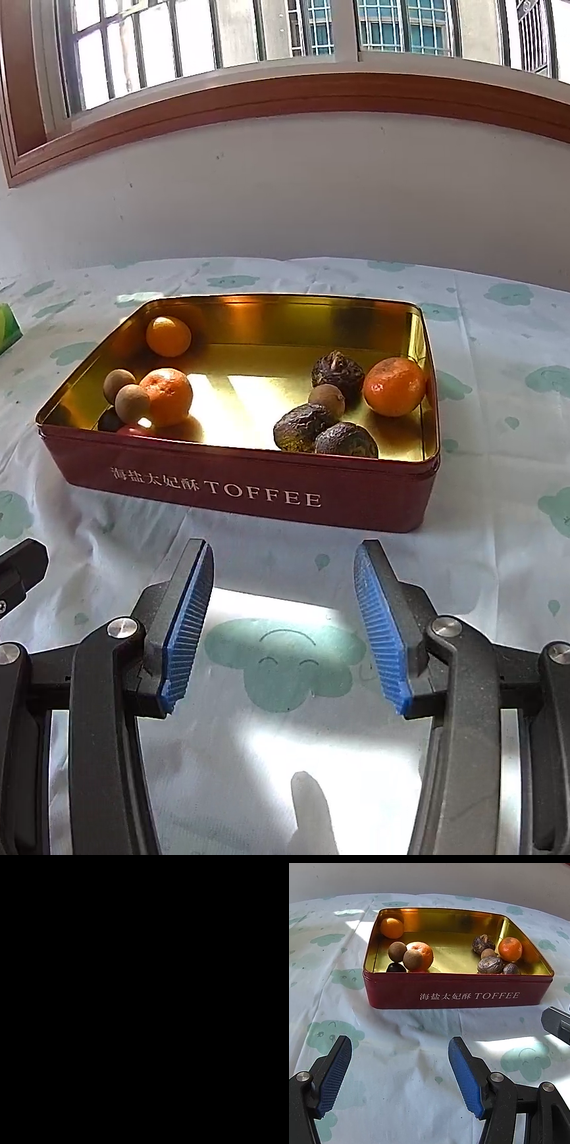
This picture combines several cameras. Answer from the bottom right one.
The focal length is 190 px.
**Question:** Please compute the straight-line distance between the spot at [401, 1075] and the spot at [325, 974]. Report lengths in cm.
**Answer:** Just about 18.0 centimetres.

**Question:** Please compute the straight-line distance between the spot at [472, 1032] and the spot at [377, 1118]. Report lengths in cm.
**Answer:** Just about 12.8 centimetres.

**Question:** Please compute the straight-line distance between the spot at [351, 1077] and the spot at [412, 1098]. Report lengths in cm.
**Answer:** Just about 5.9 centimetres.

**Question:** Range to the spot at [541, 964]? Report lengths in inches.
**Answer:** Close to 9.1 inches.

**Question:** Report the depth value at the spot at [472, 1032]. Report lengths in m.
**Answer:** I'd estimate 0.200 metres.

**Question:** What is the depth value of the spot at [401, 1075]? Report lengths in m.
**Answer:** Roughly 0.162 metres from the viewpoint.

